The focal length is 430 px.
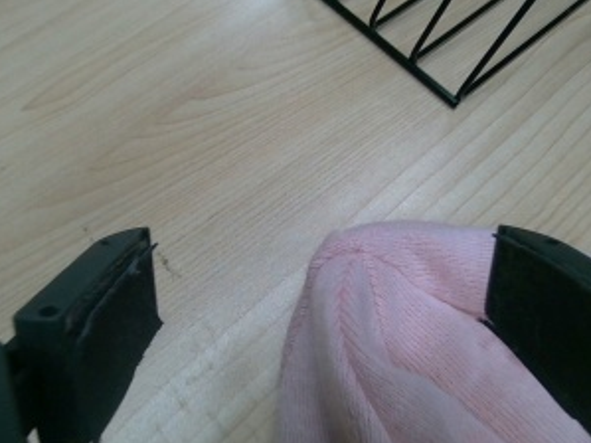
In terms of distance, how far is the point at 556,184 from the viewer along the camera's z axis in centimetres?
20.8

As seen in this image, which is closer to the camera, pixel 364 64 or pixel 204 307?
pixel 204 307

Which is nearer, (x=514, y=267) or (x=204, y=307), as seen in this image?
(x=514, y=267)

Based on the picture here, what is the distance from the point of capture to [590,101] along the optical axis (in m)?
0.227

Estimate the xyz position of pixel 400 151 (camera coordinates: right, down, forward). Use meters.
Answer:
(0.051, -0.034, 0.213)

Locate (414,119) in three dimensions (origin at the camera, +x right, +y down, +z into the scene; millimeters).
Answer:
(60, -52, 221)

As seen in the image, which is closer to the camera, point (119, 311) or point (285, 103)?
point (119, 311)

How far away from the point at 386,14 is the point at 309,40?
0.047m

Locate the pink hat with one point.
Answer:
(390,353)

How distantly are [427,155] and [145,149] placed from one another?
0.457 ft

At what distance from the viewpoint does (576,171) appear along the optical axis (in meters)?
0.211

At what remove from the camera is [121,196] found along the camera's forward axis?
20.0 cm

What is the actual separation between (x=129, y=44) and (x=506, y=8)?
216 mm

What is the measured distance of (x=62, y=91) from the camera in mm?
222

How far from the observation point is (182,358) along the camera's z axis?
0.569ft

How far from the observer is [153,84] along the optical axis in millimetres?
226

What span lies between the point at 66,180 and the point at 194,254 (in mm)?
75

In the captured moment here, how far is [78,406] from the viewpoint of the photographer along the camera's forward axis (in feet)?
0.212
